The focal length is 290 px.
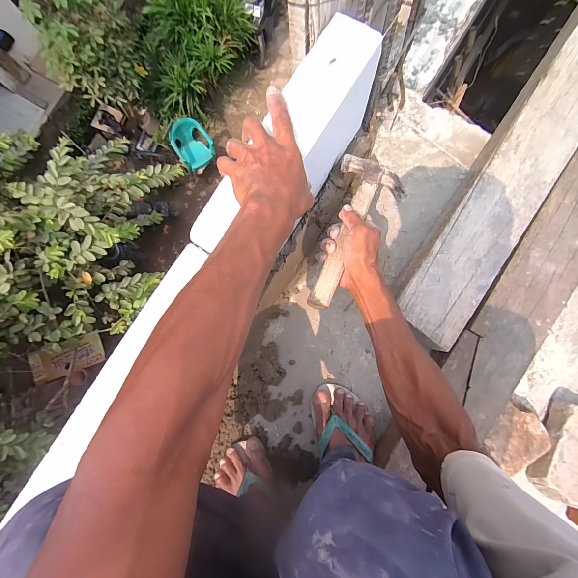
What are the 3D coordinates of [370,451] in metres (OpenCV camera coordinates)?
(0.146, 0.290, 0.508)

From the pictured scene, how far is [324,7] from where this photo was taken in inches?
14.56

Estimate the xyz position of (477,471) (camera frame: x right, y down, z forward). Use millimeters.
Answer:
(182, 176, 275)

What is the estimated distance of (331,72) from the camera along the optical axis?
378 millimetres

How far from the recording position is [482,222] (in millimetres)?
503

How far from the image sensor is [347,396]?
547mm

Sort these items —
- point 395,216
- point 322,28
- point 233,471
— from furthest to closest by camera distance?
1. point 395,216
2. point 233,471
3. point 322,28

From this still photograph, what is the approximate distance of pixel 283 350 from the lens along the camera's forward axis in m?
0.586

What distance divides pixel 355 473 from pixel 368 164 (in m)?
0.489

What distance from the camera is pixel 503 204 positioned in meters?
0.509

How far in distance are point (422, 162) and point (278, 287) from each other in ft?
1.353

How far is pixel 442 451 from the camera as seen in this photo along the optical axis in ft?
1.087

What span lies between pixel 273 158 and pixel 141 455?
307 millimetres

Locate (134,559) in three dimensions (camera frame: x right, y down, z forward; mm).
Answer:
(-74, 129, 136)

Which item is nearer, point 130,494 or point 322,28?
point 130,494

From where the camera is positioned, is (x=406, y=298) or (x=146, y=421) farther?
(x=406, y=298)

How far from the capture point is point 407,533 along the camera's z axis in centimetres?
15.2

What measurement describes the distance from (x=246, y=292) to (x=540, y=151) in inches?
24.51

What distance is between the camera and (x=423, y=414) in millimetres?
355

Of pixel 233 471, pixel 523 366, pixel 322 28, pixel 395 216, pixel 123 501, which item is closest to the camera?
pixel 123 501

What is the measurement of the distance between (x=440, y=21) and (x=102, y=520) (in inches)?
46.07

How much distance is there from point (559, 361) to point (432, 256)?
34.8 centimetres

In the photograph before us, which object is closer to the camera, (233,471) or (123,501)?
(123,501)
